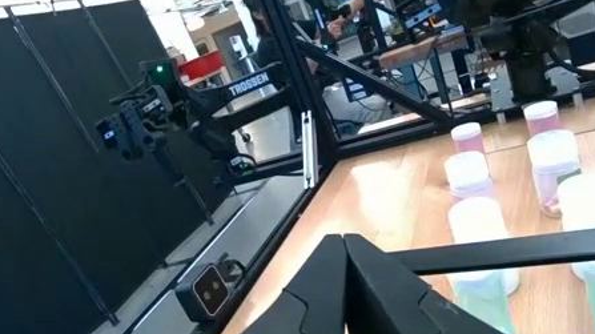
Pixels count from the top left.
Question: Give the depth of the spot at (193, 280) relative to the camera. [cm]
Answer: Roughly 46.4cm.

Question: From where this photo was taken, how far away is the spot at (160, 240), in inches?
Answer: Roughly 108.5in.

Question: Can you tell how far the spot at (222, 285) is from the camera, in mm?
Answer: Roughly 494mm.

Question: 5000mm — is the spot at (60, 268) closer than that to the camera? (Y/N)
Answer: Y.

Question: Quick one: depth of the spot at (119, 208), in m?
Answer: Roughly 2.540m.

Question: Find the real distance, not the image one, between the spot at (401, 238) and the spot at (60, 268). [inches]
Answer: Roughly 85.8in.

